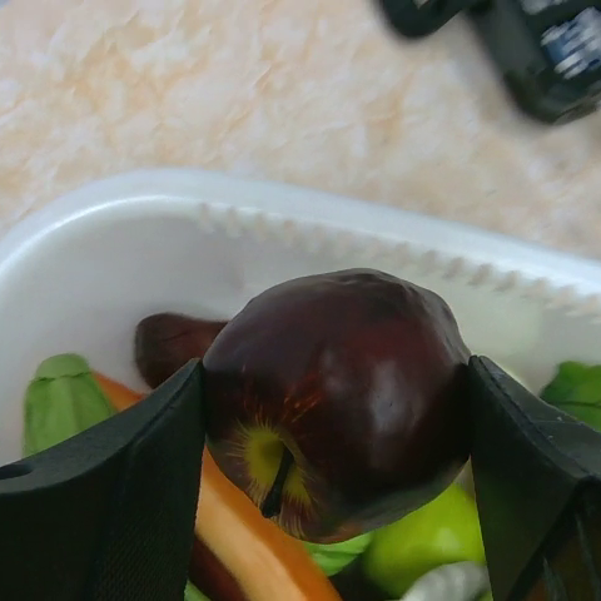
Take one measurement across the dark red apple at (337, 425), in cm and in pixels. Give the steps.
Physical size ≈ 6.3 cm
Endpoints: (333, 274), (341, 540)
Size in pixels = √((341 - 333)² + (540 - 274)²) = 266 px
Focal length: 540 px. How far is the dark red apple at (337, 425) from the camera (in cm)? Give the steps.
Depth = focal length × physical size / size in pixels = 540 × 6.3 / 266 = 12.8 cm
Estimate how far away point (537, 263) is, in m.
0.220
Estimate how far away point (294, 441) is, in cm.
11.9
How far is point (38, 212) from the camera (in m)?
0.218
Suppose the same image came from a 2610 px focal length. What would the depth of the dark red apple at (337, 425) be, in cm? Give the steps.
Depth = focal length × physical size / size in pixels = 2610 × 6.3 / 266 = 61.8 cm
